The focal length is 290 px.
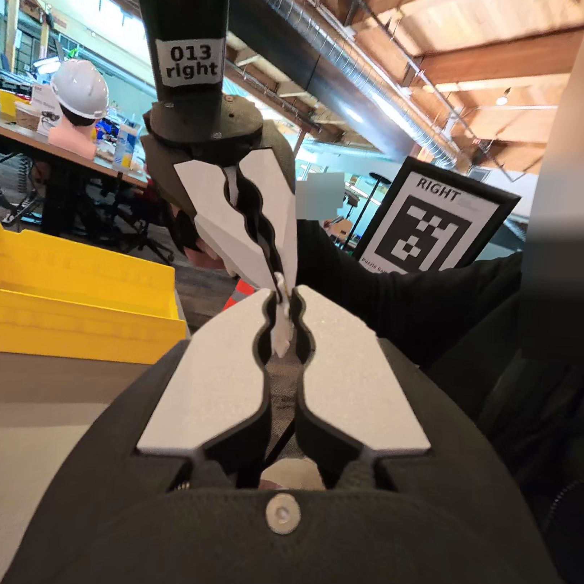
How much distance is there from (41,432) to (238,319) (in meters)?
0.36

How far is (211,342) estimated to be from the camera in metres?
0.09

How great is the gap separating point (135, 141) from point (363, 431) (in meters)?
1.94

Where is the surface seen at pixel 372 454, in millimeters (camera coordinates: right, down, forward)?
(17, 35, 60)

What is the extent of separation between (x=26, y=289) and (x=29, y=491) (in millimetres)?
382

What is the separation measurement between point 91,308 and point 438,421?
438 millimetres

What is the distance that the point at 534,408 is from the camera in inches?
11.90

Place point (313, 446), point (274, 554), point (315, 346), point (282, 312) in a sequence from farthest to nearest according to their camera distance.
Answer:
point (282, 312) → point (315, 346) → point (313, 446) → point (274, 554)

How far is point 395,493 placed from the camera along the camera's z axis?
5.0 centimetres

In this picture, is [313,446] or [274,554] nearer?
[274,554]

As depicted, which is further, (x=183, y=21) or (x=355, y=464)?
(x=183, y=21)

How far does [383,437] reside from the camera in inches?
2.48

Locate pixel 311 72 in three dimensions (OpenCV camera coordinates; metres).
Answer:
(0.260, -2.944, 4.202)

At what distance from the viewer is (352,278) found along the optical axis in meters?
0.42

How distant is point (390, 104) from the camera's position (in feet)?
14.18

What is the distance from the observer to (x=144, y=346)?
0.45m

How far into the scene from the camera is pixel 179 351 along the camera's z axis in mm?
87

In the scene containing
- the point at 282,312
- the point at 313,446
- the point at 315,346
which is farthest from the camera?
the point at 282,312

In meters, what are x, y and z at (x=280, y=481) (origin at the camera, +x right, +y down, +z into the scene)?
(-0.016, 0.273, 0.391)

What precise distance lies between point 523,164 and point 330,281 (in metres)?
6.12

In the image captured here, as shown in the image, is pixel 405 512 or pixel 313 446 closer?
pixel 405 512

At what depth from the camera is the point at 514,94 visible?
403.0cm

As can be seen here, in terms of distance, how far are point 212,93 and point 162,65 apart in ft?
0.12
